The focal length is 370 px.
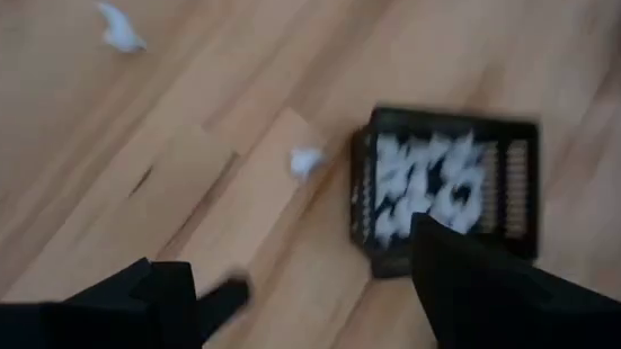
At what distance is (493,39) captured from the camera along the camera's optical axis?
352mm

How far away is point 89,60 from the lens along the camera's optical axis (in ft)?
0.708

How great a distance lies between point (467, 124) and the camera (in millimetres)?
282

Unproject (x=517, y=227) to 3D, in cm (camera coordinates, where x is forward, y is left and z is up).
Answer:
(30.7, -17.0, -4.4)

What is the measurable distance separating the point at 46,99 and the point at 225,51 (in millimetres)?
115

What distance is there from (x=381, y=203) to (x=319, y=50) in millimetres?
129

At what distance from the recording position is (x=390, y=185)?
29.5cm

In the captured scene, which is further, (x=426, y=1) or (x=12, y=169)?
(x=426, y=1)

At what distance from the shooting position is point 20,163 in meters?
0.201

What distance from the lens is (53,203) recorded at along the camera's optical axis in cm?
20.8

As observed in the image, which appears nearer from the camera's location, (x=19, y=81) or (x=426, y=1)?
(x=19, y=81)

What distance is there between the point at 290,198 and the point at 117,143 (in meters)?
0.122

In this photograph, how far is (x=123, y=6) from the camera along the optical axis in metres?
0.223

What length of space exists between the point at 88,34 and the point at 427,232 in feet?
0.753

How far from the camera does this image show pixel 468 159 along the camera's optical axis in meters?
0.325

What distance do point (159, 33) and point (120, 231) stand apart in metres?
0.131

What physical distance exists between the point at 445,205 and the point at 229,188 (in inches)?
7.23

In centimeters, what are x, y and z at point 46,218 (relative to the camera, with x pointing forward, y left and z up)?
(20.7, 15.6, -2.6)

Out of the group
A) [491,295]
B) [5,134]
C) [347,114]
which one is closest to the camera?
[491,295]

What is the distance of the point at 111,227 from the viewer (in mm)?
221

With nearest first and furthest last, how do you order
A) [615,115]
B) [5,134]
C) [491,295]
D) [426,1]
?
1. [491,295]
2. [5,134]
3. [426,1]
4. [615,115]

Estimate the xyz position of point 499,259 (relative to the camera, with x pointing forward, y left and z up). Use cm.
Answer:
(7.7, -3.9, -1.7)

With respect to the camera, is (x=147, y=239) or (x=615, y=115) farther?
(x=615, y=115)
